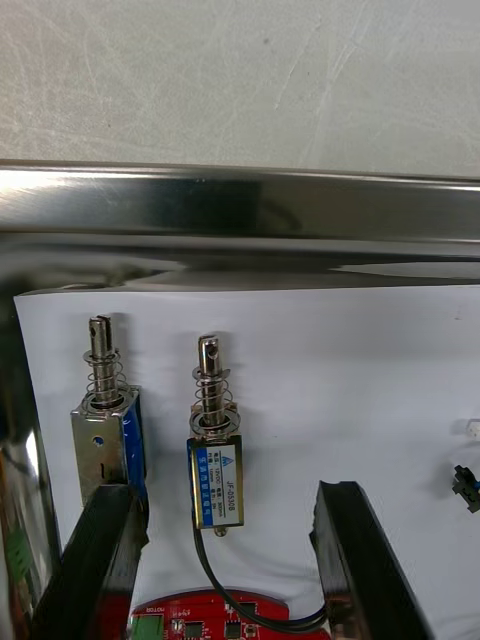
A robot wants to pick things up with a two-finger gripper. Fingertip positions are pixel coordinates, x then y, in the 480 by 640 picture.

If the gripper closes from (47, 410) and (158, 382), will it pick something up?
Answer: Yes

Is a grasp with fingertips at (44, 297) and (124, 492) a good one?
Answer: Yes

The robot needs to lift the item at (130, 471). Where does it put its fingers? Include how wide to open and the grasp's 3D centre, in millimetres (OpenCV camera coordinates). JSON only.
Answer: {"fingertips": [[37, 399], [178, 390]], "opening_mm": 38, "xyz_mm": [-33, 23, 106]}

